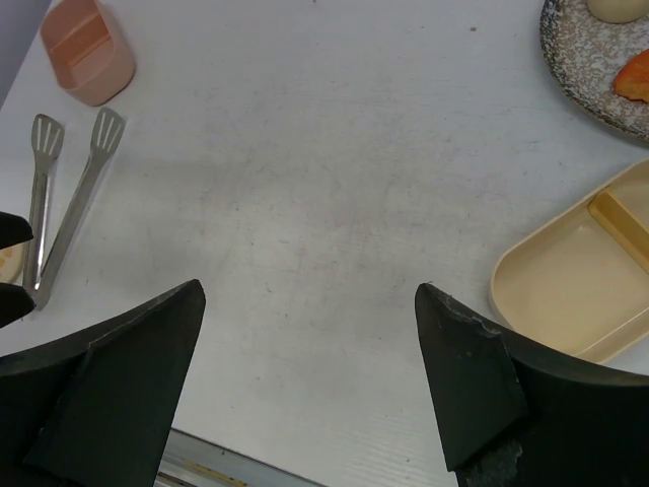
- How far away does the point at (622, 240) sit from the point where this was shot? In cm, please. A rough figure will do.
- approximately 32cm
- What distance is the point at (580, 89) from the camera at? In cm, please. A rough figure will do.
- approximately 36cm
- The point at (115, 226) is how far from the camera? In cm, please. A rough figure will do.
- approximately 50cm
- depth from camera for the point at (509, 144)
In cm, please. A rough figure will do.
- approximately 38cm
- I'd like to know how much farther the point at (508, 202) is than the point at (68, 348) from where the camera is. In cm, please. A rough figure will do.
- approximately 28cm
